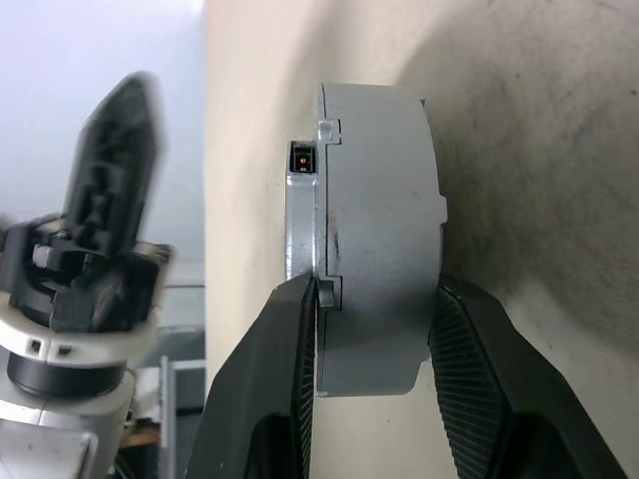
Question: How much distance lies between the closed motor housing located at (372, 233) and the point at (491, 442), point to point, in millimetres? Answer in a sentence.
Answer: Taking depth into account, the closed motor housing located at (372, 233) and the point at (491, 442) are 41 millimetres apart.

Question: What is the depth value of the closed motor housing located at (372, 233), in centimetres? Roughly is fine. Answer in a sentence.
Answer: The range from the camera to the closed motor housing located at (372, 233) is 8 centimetres.

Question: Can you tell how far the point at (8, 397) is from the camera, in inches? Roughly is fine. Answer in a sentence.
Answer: The distance between the lens and the point at (8, 397) is 7 inches.

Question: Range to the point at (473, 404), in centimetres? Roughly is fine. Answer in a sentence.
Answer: The z-distance from the camera to the point at (473, 404) is 7 centimetres.

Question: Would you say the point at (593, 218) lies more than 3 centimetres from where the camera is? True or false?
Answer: True.

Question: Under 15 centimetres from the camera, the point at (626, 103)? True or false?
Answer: True.

